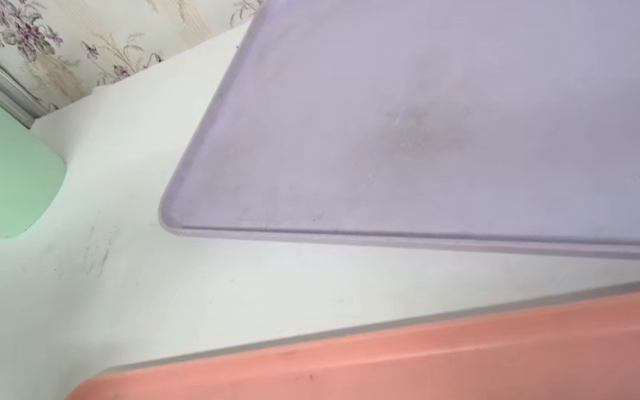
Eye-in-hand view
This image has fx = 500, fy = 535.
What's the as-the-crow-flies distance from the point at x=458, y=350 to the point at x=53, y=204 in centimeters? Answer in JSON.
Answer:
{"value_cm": 45.8}
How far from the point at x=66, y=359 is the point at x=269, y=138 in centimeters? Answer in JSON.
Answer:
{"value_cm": 21.9}
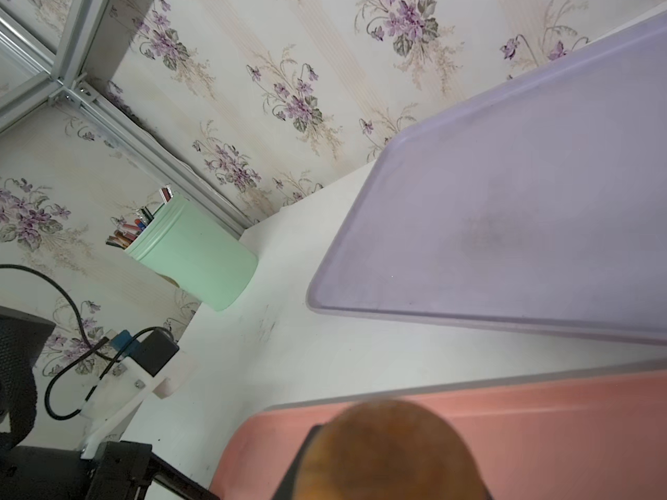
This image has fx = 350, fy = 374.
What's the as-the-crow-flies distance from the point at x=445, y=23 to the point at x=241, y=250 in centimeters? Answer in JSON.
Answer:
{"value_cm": 42.0}
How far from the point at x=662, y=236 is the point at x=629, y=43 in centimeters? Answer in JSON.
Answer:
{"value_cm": 20.3}
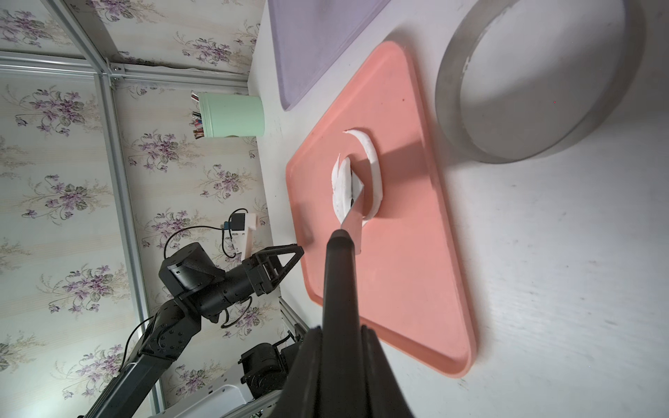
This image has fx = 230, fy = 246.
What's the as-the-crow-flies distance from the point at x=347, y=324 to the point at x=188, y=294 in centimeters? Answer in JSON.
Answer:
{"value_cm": 43.0}
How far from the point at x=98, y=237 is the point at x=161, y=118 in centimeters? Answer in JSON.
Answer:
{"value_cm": 36.5}
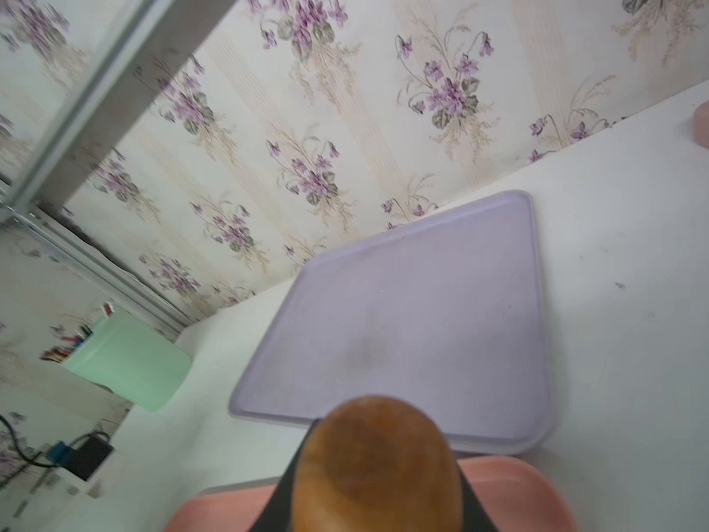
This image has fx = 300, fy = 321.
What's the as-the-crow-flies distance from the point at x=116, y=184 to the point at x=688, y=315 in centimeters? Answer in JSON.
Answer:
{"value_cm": 79.2}
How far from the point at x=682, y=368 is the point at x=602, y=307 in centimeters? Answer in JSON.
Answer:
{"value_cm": 5.6}
